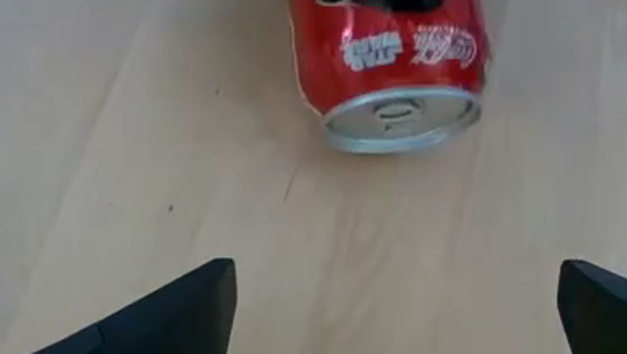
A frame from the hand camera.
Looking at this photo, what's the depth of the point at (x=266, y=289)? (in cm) 18.6
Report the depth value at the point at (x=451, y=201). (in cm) 20.2
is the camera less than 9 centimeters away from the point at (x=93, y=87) No.
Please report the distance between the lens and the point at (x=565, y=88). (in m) 0.220
